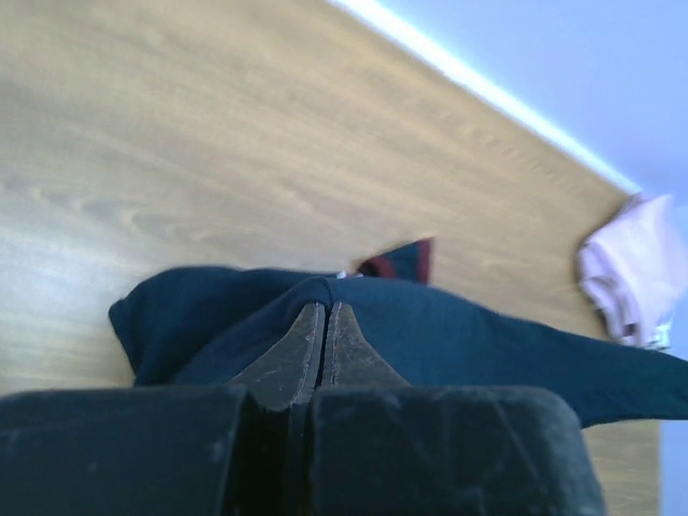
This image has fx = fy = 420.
Question: Which one is farther, camera-wise: the spot at 387,382 or the spot at 137,319?
Answer: the spot at 137,319

Question: Need depth of the spot at 471,195 from the camera.
Answer: approximately 541 millimeters

Question: What's the depth of the spot at 194,106 in this frame?
Answer: approximately 377 millimeters

